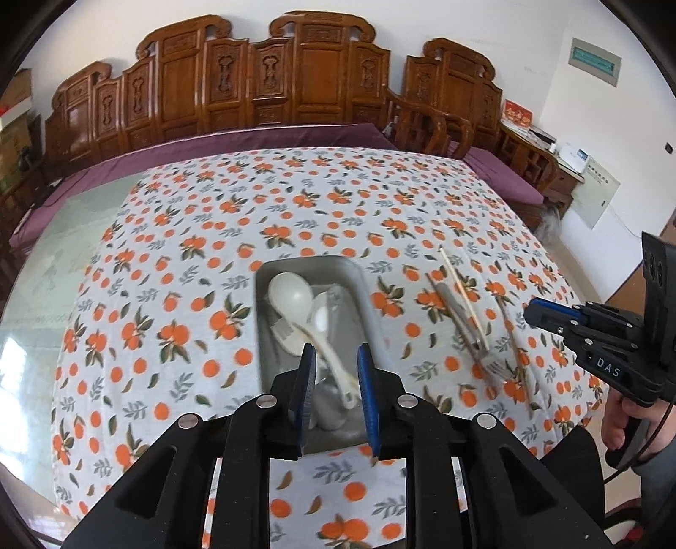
depth separation point (323, 373) to point (177, 268) (cm) ... 6.9
depth separation point (515, 245) to point (538, 186) (cm) ... 57.9
depth of point (490, 293) (cm) ... 37.6
point (445, 259) camera depth (cm) ... 40.9
sensor-to-point (370, 286) distance (cm) ... 35.6
distance between point (370, 286) and point (538, 186) (cm) ... 140.8
point (490, 293) to point (445, 259) dist (cm) ... 9.6
